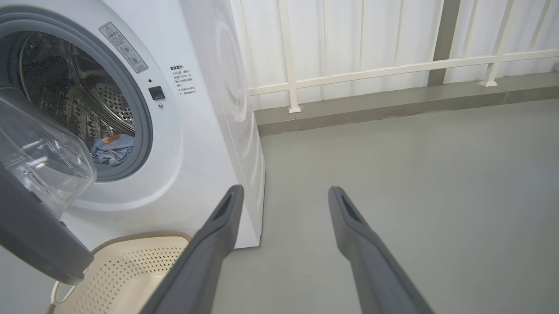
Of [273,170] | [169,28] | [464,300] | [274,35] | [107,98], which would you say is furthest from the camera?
[274,35]

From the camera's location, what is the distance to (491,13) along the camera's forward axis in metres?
0.983

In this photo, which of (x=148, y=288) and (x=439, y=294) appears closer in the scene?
(x=439, y=294)

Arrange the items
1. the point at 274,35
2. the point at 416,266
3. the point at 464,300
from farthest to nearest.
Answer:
the point at 274,35
the point at 416,266
the point at 464,300

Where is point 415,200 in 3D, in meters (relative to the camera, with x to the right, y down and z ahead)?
(0.409, 0.136, 0.631)

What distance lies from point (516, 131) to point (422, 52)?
1.835ft

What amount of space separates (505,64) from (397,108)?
0.693 m

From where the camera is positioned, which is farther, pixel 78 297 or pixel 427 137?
pixel 427 137

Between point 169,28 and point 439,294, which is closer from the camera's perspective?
point 169,28

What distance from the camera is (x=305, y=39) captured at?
105.6cm

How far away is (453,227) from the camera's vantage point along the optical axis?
1.742 ft

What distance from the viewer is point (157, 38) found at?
0.312m

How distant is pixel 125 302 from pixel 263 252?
367 millimetres

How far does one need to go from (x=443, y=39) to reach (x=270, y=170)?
1098 mm

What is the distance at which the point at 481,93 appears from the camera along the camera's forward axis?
3.381 ft

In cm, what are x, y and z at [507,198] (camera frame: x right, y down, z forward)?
(64.1, 12.4, 56.9)

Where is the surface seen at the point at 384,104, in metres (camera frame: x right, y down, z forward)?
(0.549, -0.263, 1.105)

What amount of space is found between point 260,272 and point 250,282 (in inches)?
1.24

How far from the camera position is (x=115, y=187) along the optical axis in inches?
18.78

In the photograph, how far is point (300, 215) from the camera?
0.661m

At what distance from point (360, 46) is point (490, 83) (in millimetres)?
754

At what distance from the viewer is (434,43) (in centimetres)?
105.8

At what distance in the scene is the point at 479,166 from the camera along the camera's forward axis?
2.288ft
